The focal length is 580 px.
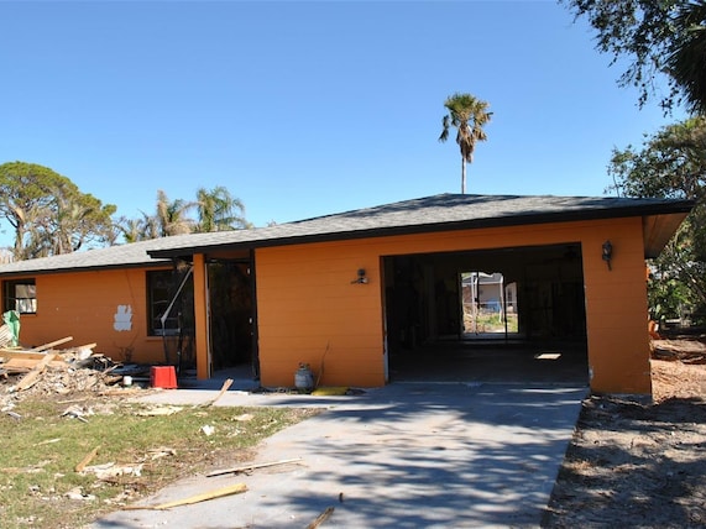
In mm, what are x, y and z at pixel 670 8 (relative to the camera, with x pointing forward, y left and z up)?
(10314, -5625, 4543)

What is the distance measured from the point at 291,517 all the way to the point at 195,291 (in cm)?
795

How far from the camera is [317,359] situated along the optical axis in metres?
10.5

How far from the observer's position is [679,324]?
2399 centimetres

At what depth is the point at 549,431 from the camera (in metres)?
6.44

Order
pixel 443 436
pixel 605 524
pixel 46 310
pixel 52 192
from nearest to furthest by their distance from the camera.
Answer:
pixel 605 524 < pixel 443 436 < pixel 46 310 < pixel 52 192

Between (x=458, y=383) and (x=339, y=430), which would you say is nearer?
(x=339, y=430)

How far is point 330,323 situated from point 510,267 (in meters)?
11.3

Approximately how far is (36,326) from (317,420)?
37.7 ft

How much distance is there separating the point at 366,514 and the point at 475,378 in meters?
6.63

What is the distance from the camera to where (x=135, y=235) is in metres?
32.1

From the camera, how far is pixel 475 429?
6704mm

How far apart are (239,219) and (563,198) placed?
2320 centimetres

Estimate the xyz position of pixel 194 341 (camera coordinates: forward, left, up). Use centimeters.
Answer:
(1270, 349, -170)

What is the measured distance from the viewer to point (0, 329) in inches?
593

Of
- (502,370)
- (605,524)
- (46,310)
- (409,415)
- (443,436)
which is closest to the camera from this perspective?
(605,524)

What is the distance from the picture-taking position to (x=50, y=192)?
39.1 m

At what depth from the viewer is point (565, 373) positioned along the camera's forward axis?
35.2 ft

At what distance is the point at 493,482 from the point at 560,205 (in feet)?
18.5

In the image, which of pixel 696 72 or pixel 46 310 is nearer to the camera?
pixel 696 72

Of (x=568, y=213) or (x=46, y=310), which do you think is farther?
(x=46, y=310)

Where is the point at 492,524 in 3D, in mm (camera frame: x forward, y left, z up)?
(3959, -953, -1776)

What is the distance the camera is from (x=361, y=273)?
33.2 feet
